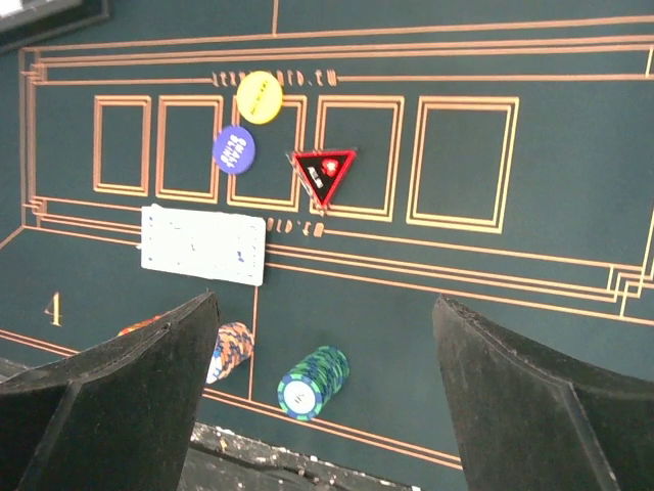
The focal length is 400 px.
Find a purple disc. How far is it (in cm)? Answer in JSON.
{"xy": [235, 142], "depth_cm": 40.0}
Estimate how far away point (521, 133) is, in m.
0.318
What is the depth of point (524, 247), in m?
0.324
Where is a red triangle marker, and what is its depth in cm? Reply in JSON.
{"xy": [321, 169], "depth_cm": 36.9}
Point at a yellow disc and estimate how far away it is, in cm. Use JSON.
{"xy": [260, 94], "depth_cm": 38.6}
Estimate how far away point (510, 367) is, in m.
0.086
